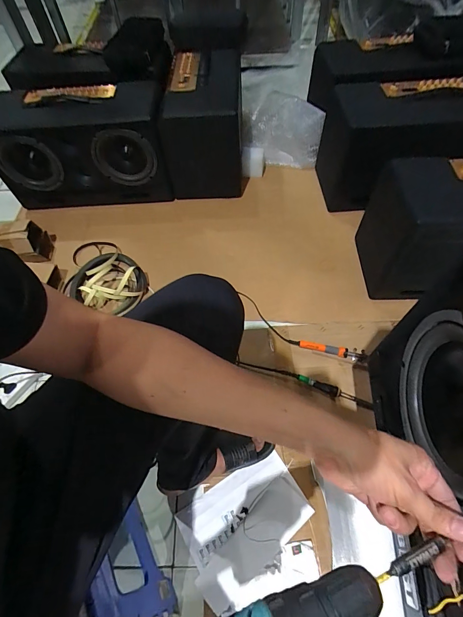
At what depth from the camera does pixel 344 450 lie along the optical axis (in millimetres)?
290

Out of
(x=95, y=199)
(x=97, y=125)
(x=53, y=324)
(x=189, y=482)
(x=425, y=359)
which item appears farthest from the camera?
(x=95, y=199)

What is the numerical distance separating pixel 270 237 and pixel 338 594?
3.518 ft

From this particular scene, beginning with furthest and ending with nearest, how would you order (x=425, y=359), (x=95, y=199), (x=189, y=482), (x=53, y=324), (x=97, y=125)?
(x=95, y=199) → (x=97, y=125) → (x=189, y=482) → (x=425, y=359) → (x=53, y=324)

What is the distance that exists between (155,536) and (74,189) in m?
1.16

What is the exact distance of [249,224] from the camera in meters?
1.22

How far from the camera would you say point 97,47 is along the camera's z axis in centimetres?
122.8

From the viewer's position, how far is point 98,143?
1.08 m

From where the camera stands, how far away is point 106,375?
0.32m

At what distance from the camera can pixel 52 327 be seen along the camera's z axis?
0.921ft

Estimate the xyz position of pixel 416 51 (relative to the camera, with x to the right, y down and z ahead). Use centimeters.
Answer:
(62.7, -87.0, 108.6)

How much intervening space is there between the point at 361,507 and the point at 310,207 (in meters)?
0.98

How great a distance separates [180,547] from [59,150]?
1.24 metres

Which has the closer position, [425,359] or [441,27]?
[425,359]

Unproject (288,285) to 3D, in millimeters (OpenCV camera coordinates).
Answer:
(192, -77, 1083)

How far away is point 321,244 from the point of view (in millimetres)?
1150

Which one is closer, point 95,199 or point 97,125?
point 97,125

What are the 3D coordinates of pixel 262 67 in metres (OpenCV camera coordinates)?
(0.173, -1.355, 1.805)

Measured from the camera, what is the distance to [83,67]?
128.0cm

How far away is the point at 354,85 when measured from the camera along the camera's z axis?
104.8cm

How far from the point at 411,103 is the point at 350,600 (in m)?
1.25

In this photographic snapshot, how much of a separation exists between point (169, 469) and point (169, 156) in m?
0.98

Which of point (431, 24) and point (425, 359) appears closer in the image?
point (425, 359)
